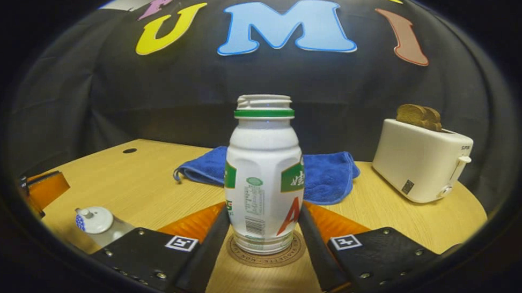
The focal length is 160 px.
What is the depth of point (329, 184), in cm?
26.9
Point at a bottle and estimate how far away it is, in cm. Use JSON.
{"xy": [265, 165], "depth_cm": 9.8}
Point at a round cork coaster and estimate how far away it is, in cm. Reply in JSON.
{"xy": [274, 260], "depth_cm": 12.8}
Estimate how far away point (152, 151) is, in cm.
47.7
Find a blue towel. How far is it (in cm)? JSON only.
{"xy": [331, 169], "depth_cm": 30.6}
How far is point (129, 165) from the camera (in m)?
0.363
